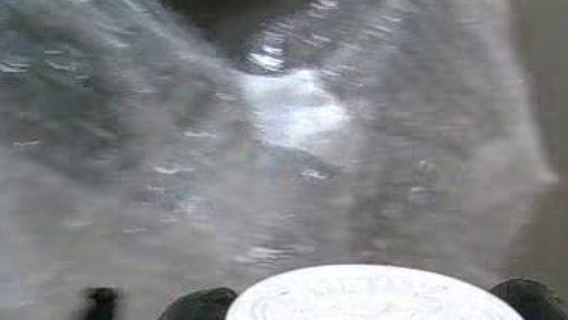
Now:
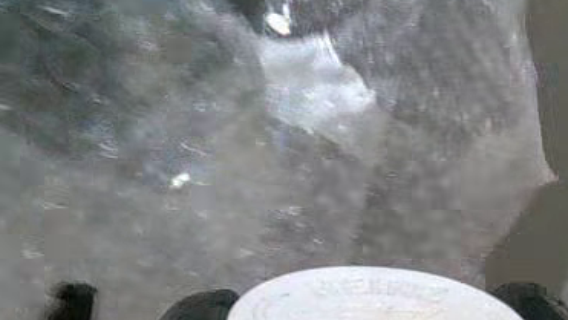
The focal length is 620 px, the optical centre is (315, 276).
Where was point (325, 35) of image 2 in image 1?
[312, 67]
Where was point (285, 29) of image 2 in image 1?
[277, 65]
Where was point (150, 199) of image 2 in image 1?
[157, 214]
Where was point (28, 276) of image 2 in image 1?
[63, 282]
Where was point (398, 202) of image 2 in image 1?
[392, 206]
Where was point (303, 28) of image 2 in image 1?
[292, 62]
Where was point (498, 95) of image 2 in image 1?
[485, 105]
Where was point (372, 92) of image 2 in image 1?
[350, 111]
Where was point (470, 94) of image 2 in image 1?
[456, 106]
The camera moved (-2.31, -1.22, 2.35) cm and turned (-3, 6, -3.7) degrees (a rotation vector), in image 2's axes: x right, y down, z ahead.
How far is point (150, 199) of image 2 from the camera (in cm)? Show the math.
In image 1: (157, 214)
Lens distortion: small
Without the rotation = (157, 214) rotated by (3, -6, 3.7) degrees = (90, 166)
Disparity in x = 90 - 150 = -60 px
Pixels from centre = 90 - 315 = -225 px
Depth = (focal length * move right - pixels from centre * move ahead) / disparity = (620 * (-2.31) - (-225) * 2.35) / (-60) = (-1432.2 - (-528.75)) / (-60) = -903.45 / (-60) = 15.1 cm
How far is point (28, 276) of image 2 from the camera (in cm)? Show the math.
In image 1: (63, 282)
Lens distortion: small
Without the rotation = (63, 282) rotated by (3, -6, 3.7) degrees = (-16, 230)
Disparity in y = 230 - 276 = -46 px
Pixels from centre = 230 - 276 = -46 px
Depth = (focal length * move down - pixels from centre * move ahead) / disparity = (620 * (-1.22) - (-46) * 2.35) / (-46) = (-756.4 - (-108.1)) / (-46) = -648.3 / (-46) = 14.1 cm
